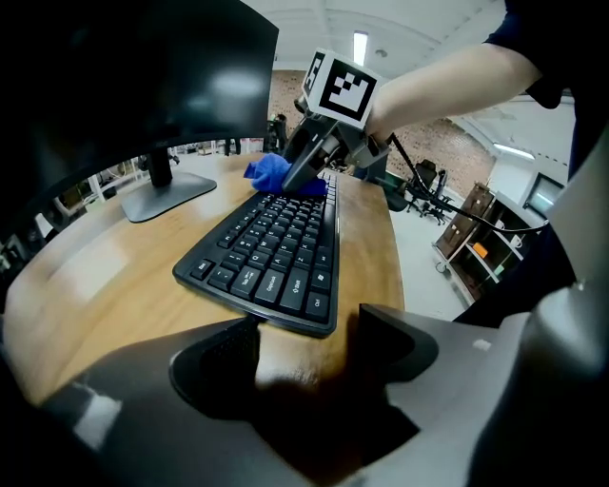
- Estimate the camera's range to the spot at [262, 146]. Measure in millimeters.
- It's roughly 3116 mm from the lens.
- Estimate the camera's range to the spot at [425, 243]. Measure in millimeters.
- It's roughly 1829 mm from the lens.
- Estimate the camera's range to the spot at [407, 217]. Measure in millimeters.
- It's roughly 2455 mm from the lens.
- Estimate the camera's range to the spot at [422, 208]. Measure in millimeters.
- It's roughly 2978 mm from the lens.
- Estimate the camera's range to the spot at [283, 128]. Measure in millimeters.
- It's roughly 2337 mm from the lens.
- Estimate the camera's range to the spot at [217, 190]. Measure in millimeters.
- It's roughly 253 mm from the lens.
